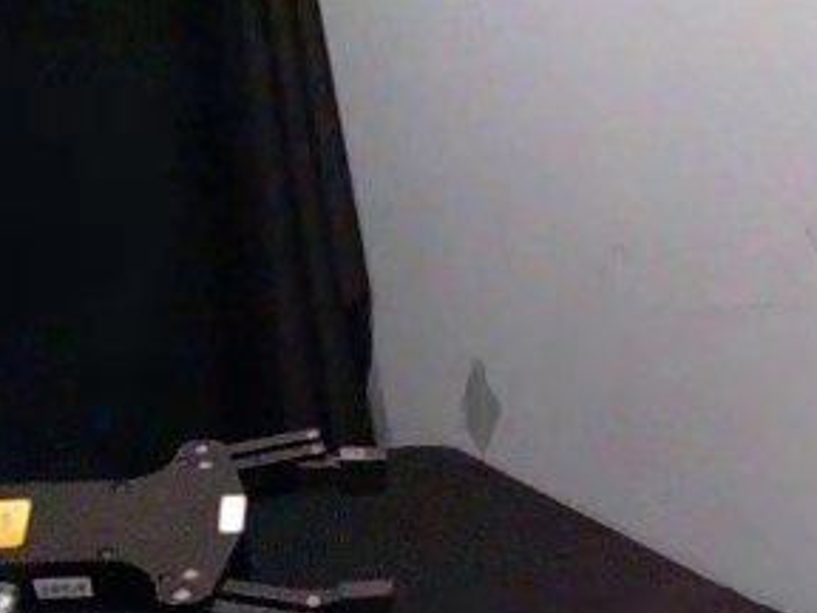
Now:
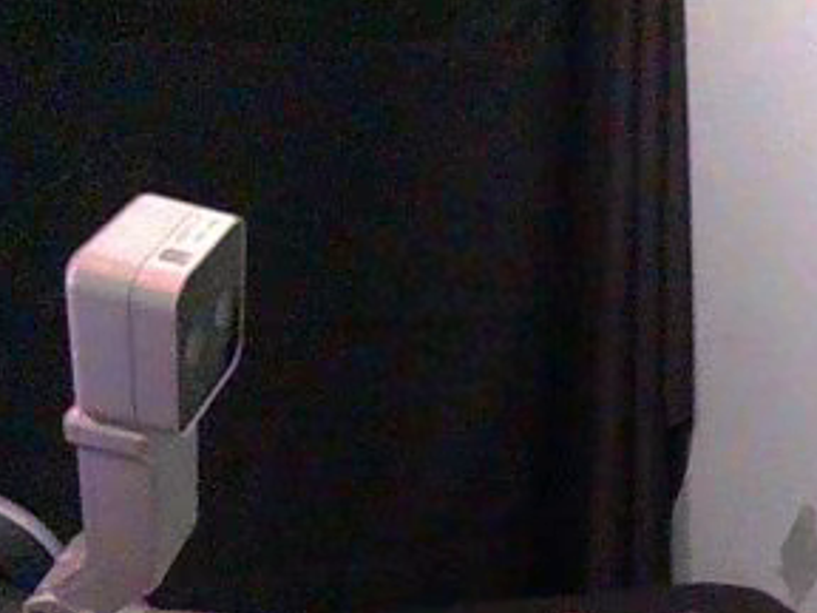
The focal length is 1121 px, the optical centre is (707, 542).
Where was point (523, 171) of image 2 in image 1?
[153, 57]
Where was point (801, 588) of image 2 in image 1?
[483, 438]
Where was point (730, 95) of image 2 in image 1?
out of view
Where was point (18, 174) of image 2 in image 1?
out of view
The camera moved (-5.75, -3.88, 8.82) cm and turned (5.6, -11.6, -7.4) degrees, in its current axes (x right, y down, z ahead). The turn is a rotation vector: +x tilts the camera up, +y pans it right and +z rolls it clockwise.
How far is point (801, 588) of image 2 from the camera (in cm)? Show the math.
In image 1: (483, 438)
Lens distortion: small
With the camera's turn undone = (483, 438) rotated by (-5.6, 11.6, 7.4) degrees = (721, 536)
Parallax in x = 721 - 801 = -80 px
Pixels from centre = 721 - 707 = 14 px
Depth = (focal length * move right - pixels from centre * move ahead) / parallax = (1121 * (-5.75) - 14 * 8.82) / (-80) = (-6445.75 - 123.48) / (-80) = -6569.23 / (-80) = 82.1 cm
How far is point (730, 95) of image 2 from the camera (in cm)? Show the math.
In image 1: out of view, so can't triangulate
Depth by eye ≈ 84.9 cm
